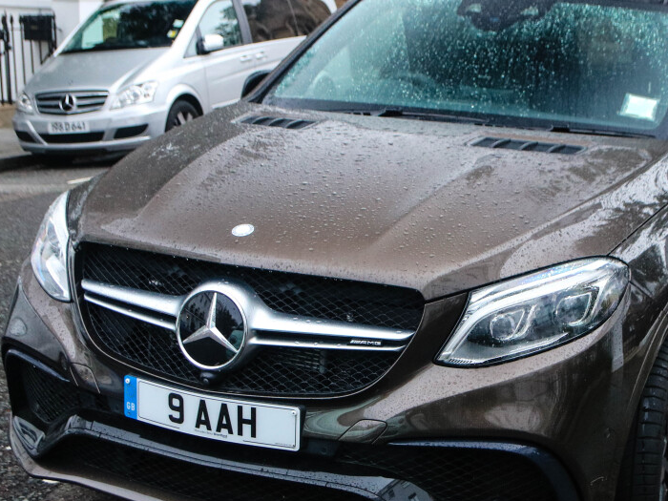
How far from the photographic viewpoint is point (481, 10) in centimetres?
463

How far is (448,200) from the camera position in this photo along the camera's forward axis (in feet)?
11.0

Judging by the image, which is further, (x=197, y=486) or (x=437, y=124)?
(x=437, y=124)

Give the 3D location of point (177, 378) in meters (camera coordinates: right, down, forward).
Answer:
(-0.40, 0.33, 3.13)

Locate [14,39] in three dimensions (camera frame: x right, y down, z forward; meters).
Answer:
(-4.89, -3.24, 19.10)

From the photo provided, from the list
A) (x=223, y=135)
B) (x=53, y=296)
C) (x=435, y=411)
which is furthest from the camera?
(x=223, y=135)

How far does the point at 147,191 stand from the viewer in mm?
3602

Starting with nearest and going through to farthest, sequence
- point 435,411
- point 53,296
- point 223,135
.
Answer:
point 435,411 < point 53,296 < point 223,135

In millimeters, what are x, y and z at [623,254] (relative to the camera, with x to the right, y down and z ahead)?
(759, 10, 3123)

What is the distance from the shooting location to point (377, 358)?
296 centimetres

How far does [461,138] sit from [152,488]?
1.48m

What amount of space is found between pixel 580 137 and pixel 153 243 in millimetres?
1497

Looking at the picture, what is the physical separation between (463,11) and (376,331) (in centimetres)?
206

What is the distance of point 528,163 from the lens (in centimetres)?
363

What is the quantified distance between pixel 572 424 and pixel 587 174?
902 millimetres

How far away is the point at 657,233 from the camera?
11.0ft

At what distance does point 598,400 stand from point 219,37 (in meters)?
10.8

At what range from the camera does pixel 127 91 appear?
42.6 feet

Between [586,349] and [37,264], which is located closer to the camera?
[586,349]

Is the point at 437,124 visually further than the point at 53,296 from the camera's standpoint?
Yes

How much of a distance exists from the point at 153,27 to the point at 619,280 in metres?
11.5

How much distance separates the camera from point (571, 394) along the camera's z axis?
2.91 metres

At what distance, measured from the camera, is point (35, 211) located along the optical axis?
9998 millimetres
